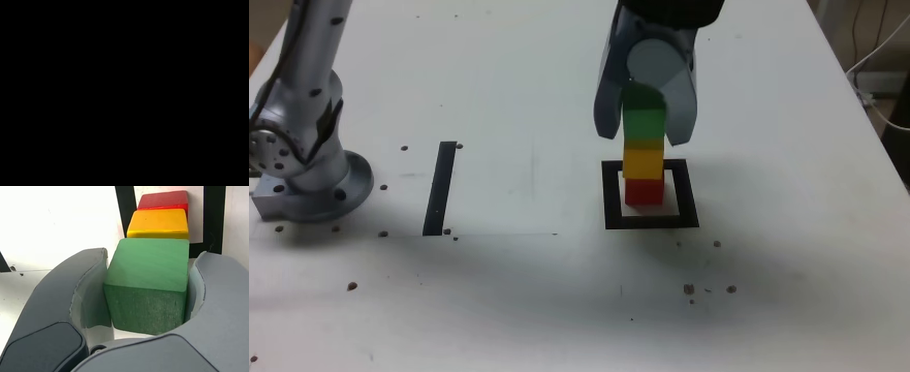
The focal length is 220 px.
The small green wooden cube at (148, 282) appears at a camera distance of 10.9 centimetres.
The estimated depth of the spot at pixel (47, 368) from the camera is 6.4 centimetres.
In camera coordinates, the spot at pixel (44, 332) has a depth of 7.4 centimetres.
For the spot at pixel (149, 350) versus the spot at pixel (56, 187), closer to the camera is the spot at pixel (149, 350).
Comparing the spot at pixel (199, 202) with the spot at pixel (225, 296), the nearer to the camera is the spot at pixel (225, 296).
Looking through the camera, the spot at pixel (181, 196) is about 19.1 centimetres away.
